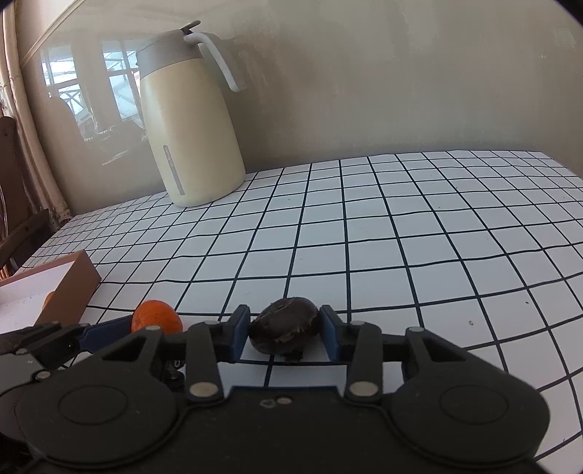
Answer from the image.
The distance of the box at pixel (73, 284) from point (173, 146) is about 23 cm.
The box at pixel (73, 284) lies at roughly 23 cm from the camera.
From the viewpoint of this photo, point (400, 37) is 31 cm away.
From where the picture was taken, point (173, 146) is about 34 cm away.
